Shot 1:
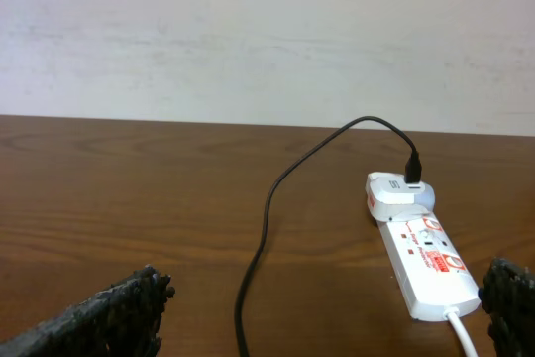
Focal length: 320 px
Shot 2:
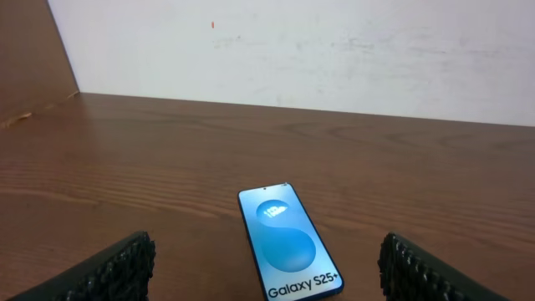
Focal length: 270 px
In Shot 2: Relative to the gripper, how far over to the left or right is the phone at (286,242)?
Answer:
1.9 centimeters to the right.
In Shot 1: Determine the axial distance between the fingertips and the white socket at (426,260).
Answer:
16.8 centimeters.
